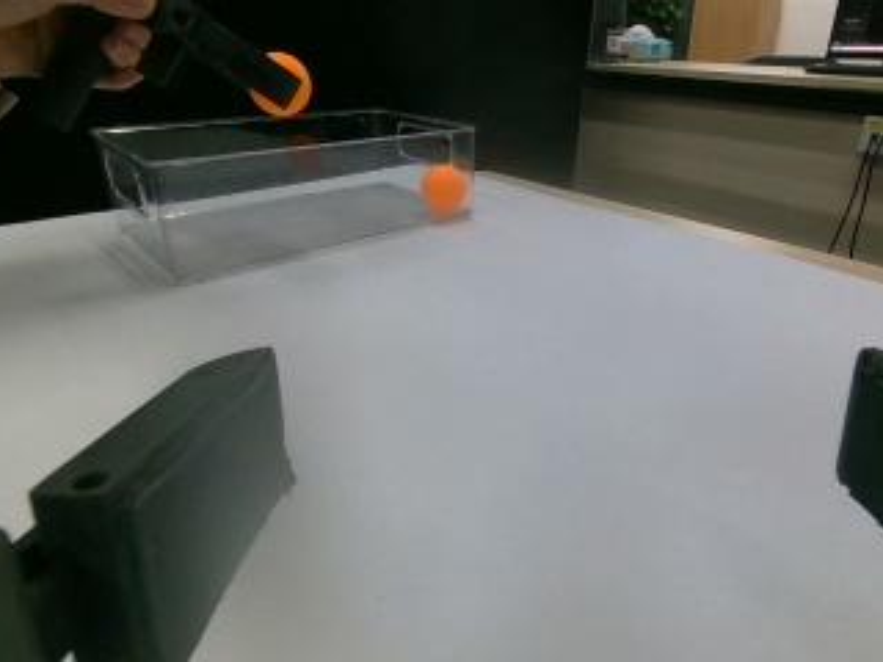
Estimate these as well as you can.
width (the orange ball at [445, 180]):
40 mm.
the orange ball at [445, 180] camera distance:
495 mm.
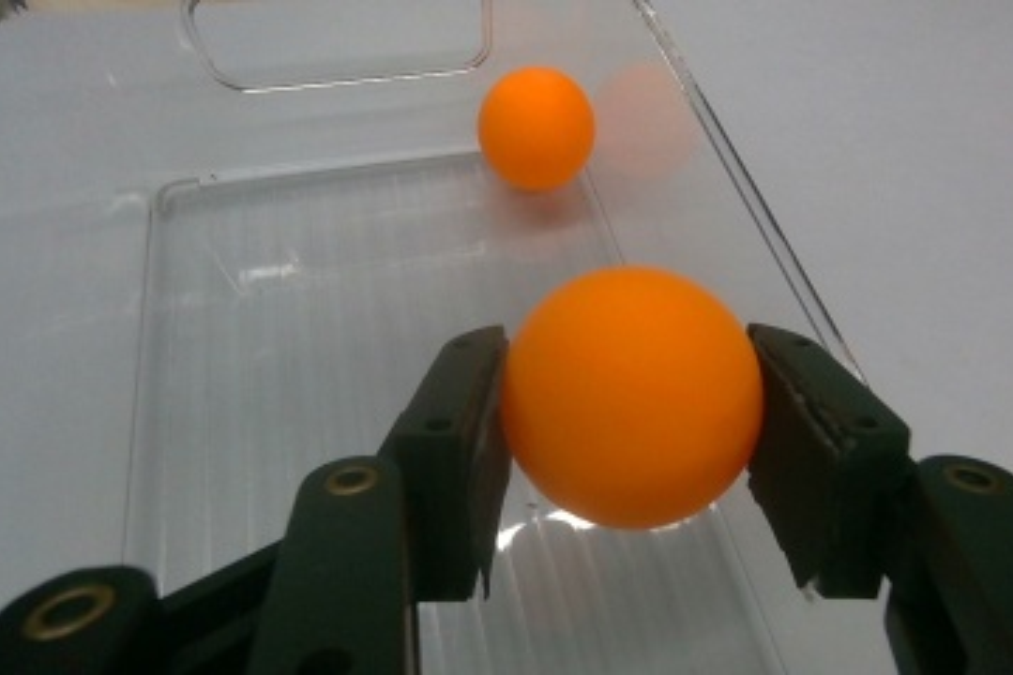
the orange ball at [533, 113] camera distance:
196 mm.
